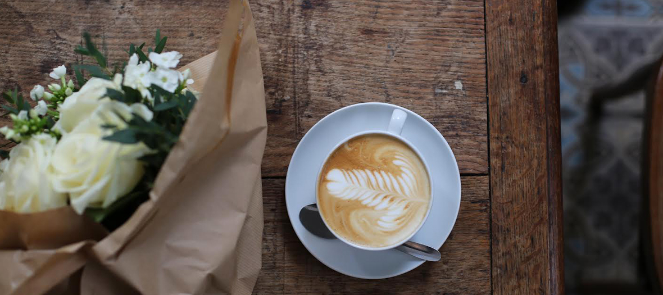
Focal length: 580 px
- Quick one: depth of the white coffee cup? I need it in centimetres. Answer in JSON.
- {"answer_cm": 49.9}
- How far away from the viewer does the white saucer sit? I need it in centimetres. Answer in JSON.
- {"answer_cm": 53.2}
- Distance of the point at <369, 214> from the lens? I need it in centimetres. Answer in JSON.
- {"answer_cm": 49.4}
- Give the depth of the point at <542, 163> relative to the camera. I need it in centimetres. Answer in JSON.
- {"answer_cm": 54.8}
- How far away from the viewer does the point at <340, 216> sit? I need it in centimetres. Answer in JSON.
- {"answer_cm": 49.4}
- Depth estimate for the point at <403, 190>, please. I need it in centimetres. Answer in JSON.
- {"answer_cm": 49.4}
